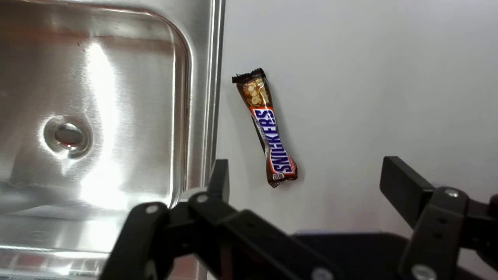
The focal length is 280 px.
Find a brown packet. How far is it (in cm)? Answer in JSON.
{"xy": [251, 82], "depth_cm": 28.7}
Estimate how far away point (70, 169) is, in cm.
45.2
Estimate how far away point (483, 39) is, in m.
0.298
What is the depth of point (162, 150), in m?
0.437
